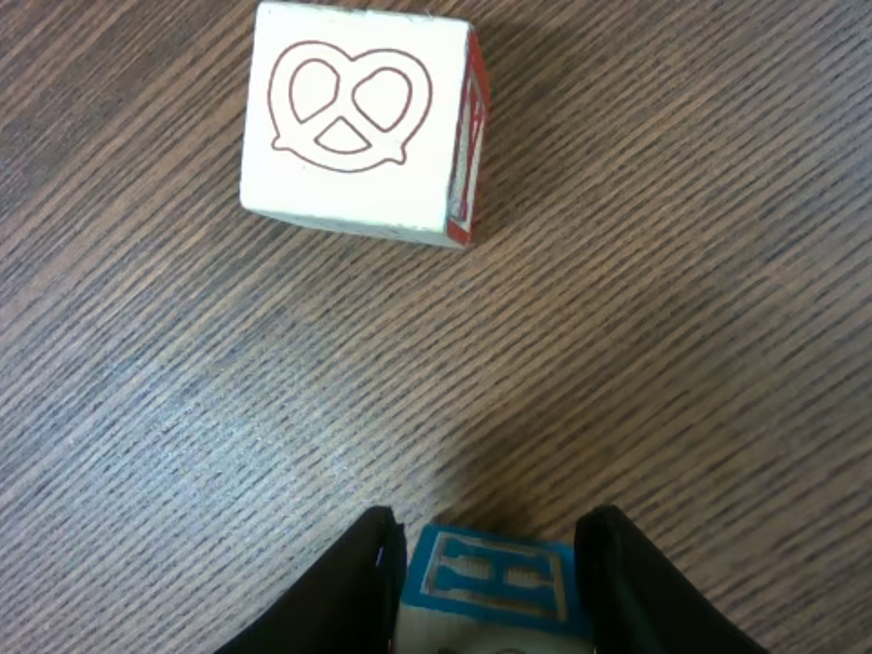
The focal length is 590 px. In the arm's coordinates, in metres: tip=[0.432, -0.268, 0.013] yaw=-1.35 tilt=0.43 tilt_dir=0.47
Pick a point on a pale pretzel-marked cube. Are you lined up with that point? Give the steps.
Pale pretzel-marked cube: pixel (369, 80)
Going straight down, the gripper lands at: (491, 537)
Error right in the picture ≈ -0.016 m
Error up in the picture ≈ 0.068 m
Picture right, in the arm's axes = (cos(yaw), sin(yaw)) = (cos(-1.35), sin(-1.35)) = (0.219, -0.976)
Picture up, in the arm's axes = (-sin(yaw), cos(yaw)) = (0.976, 0.219)
Move = error right × picture right + error up × picture up = -0.016 × (0.219, -0.976) + 0.068 × (0.976, 0.219) = (0.063, 0.031) m
Target = tip + move = (0.432, -0.268) + (0.063, 0.031) = (0.495, -0.237) m
Distance to move = √(0.063² + 0.031²) = 0.070 m
Lined up (within 0.02 m)? 0.070 ≥ 0.02, so no
